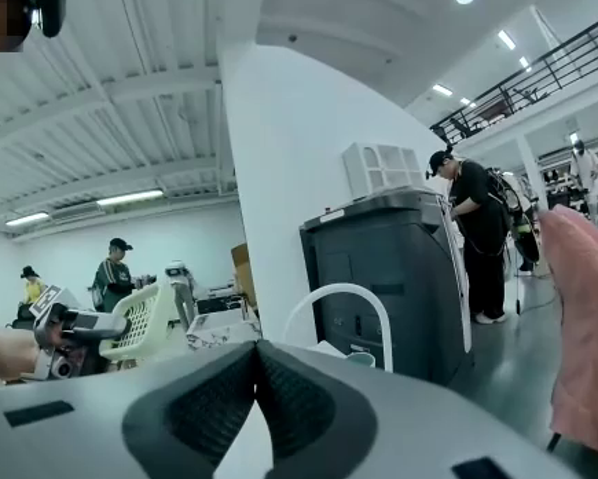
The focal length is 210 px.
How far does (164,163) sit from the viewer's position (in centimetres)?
258.9

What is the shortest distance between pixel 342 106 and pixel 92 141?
3153mm

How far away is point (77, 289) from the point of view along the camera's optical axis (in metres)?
2.600

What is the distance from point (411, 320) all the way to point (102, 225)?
4700 millimetres

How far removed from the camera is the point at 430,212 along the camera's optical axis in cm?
72.1

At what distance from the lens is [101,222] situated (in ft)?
9.225

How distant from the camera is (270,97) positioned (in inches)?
44.39

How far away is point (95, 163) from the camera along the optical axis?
6.321ft

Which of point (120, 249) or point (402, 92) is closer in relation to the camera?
point (120, 249)

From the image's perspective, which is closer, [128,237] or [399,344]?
[399,344]

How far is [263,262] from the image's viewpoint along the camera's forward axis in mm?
997

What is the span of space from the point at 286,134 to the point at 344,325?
1.058 meters

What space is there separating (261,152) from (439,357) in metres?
1.221

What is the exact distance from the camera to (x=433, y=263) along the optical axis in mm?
706

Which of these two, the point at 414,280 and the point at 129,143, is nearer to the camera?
the point at 414,280

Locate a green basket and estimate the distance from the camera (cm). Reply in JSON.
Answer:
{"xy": [139, 321], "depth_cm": 19.5}

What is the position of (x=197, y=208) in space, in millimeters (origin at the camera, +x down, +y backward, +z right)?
(-595, -3594, -1914)

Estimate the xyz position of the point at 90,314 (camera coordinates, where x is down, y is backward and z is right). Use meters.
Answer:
(0.098, -0.172, -0.256)
